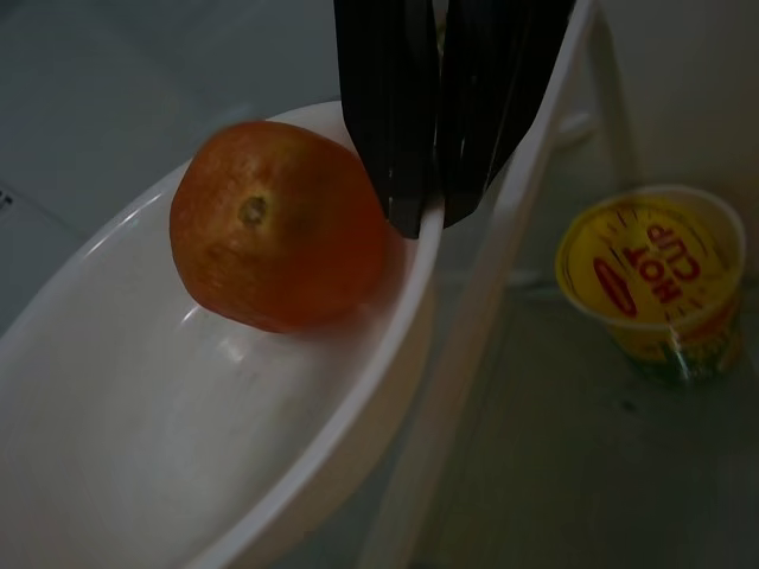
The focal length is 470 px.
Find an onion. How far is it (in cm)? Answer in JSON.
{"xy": [275, 225], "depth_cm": 11.8}
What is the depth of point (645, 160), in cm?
26.2
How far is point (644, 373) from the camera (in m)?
0.289
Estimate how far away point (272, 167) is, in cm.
11.9
